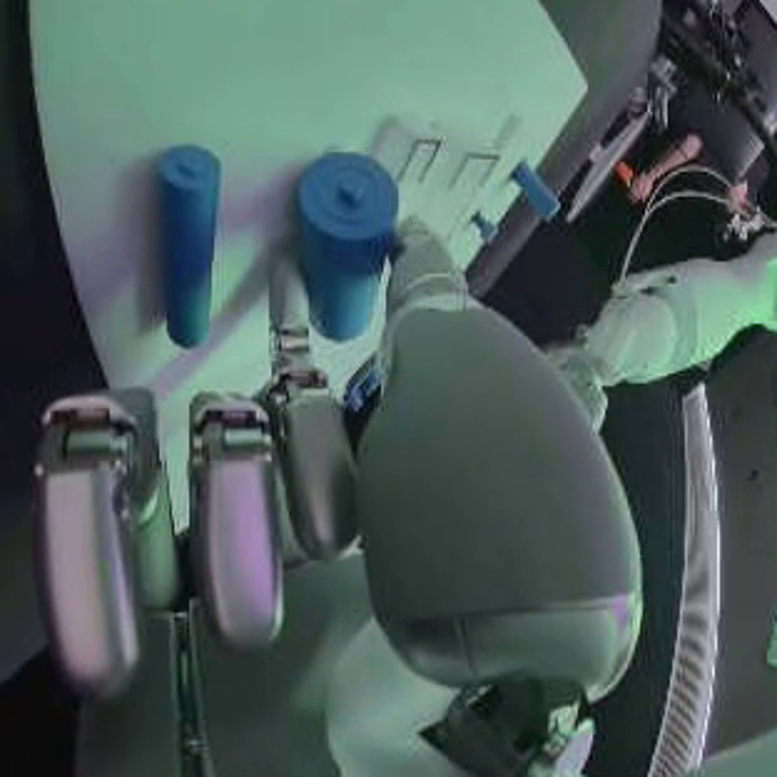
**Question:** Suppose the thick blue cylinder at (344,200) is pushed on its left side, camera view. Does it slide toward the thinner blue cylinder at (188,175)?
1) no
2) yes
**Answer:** 1)

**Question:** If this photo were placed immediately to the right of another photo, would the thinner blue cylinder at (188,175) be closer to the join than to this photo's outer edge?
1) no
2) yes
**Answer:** 2)

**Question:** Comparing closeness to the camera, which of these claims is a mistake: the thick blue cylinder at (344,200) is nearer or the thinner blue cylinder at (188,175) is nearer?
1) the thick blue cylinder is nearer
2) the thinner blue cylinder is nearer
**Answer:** 1)

